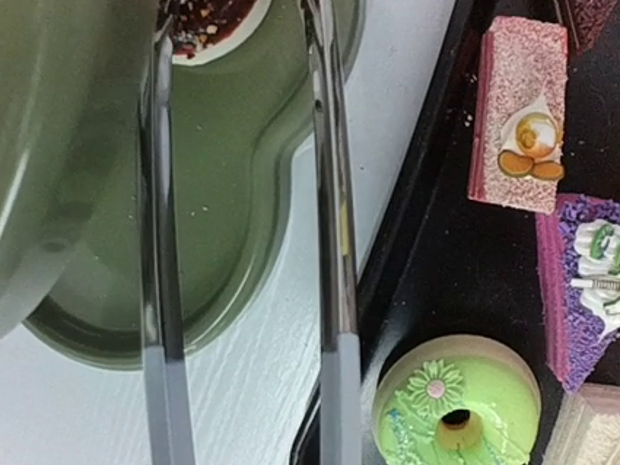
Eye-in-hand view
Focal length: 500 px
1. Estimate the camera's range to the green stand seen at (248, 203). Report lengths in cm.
20.6 centimetres
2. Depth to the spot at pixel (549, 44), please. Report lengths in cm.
15.0 centimetres
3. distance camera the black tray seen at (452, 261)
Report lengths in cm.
19.7 centimetres
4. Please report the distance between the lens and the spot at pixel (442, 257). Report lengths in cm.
19.8 centimetres
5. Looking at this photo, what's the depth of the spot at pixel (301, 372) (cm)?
21.3 centimetres
